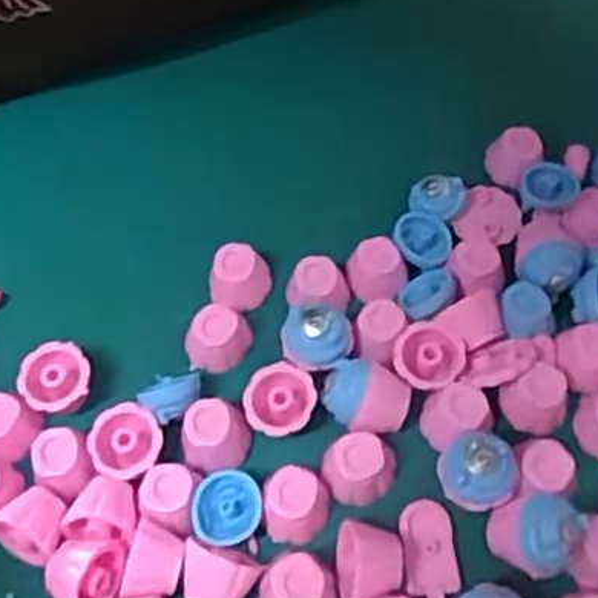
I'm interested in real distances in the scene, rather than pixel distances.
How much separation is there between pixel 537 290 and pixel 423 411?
0.166ft

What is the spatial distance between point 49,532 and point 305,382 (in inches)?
3.15

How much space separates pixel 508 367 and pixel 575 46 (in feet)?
0.498

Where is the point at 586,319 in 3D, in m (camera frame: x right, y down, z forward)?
(0.087, 0.005, 0.273)

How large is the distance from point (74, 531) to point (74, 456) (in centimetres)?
2.0

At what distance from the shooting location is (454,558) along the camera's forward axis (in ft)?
0.833

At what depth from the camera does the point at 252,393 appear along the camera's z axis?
0.266m

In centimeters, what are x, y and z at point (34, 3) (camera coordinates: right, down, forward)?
(-8.5, -9.5, 27.7)

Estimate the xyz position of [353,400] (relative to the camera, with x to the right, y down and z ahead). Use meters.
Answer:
(0.016, 0.028, 0.260)

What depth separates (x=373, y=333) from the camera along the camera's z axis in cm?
27.2

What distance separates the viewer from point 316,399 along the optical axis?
0.871 feet

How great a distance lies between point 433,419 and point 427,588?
46 millimetres

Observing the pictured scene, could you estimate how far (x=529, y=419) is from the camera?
10.45 inches

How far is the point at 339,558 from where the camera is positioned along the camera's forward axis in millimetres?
250

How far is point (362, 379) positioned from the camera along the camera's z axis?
25.9 centimetres

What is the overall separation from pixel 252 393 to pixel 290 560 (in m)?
0.047

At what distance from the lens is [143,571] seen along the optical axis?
9.57 inches

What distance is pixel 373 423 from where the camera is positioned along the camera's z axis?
26.0cm
